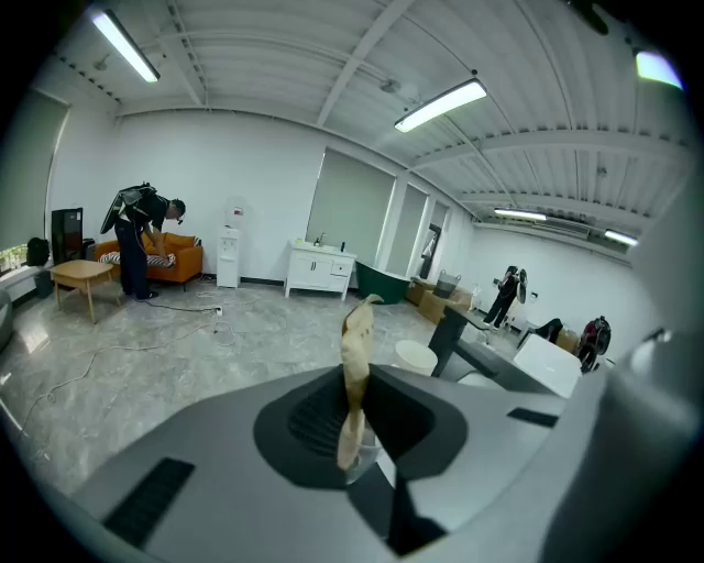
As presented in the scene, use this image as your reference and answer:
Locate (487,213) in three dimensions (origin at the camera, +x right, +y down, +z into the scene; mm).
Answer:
(3767, -1936, 3666)

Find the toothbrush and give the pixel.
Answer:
(354, 352)

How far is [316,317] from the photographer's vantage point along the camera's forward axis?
6.600ft

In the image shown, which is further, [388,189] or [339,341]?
[388,189]

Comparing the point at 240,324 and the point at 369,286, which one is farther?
the point at 369,286

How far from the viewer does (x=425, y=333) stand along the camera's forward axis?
2253mm

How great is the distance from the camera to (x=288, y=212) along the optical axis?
2436 mm

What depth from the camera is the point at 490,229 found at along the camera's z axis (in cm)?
381.0

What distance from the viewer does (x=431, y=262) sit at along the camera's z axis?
4224mm

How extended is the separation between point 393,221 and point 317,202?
5.122 feet

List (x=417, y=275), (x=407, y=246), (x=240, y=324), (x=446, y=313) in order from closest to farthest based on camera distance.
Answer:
(x=446, y=313) → (x=240, y=324) → (x=407, y=246) → (x=417, y=275)

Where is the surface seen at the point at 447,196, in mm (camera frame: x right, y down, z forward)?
(2352, -2168, 3523)

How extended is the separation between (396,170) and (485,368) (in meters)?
3.661

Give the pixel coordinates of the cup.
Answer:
[367,452]

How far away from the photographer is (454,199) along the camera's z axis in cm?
333.1

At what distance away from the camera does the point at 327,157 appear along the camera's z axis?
2384mm

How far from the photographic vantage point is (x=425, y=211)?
347.9cm

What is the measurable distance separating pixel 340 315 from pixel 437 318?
1.676 m

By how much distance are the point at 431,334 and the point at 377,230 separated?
7.203 ft
